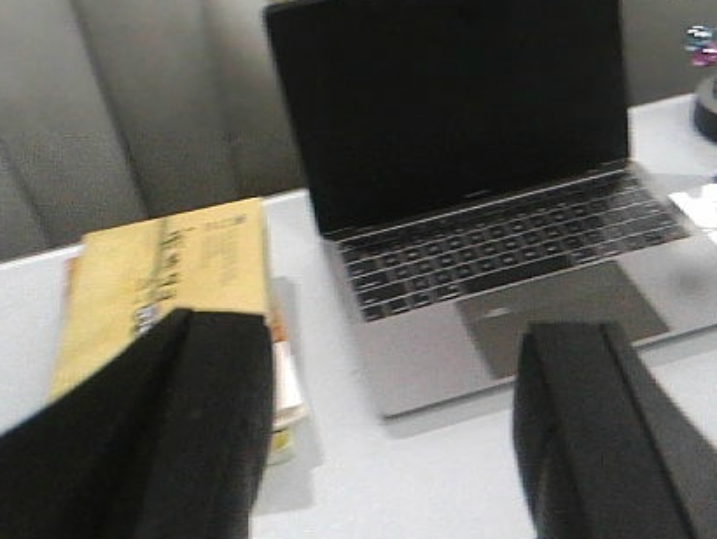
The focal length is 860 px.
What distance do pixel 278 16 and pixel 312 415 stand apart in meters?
0.295

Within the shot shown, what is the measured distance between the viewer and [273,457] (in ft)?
1.899

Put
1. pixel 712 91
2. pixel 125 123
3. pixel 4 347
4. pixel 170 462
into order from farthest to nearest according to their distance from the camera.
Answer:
pixel 125 123 → pixel 712 91 → pixel 4 347 → pixel 170 462

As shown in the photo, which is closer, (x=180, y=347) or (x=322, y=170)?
(x=180, y=347)

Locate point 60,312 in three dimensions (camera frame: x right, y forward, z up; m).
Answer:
(-0.246, 0.735, -0.034)

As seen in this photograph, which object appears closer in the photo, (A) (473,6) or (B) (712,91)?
(A) (473,6)

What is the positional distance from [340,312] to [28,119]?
50.9 centimetres

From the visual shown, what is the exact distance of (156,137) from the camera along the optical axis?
104.4 centimetres

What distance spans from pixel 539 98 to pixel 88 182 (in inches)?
22.45

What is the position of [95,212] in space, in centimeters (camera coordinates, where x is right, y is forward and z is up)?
(-31.5, 104.8, 6.9)

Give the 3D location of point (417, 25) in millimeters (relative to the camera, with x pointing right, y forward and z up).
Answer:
(46, 666, 194)

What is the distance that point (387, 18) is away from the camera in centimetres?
65.8

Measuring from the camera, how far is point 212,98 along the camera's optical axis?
1030mm

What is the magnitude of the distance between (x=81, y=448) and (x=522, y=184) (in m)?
0.705

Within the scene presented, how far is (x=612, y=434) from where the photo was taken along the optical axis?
0.295 feet

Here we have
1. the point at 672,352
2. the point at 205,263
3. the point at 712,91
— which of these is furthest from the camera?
the point at 712,91

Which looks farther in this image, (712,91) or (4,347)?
(712,91)

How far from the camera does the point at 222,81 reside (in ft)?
3.337

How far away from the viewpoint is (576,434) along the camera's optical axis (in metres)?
0.090

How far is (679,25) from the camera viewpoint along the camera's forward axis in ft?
3.256

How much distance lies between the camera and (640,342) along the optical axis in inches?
23.74

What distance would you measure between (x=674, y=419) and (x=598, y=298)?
570mm

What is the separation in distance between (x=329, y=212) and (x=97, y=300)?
0.664ft
